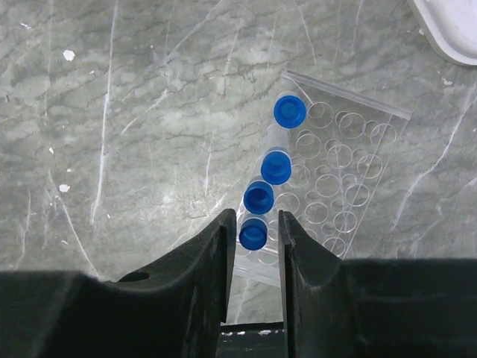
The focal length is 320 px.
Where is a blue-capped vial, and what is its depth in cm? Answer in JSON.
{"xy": [288, 111], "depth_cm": 12.8}
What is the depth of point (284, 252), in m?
0.095
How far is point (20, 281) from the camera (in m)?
0.034
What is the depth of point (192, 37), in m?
0.201
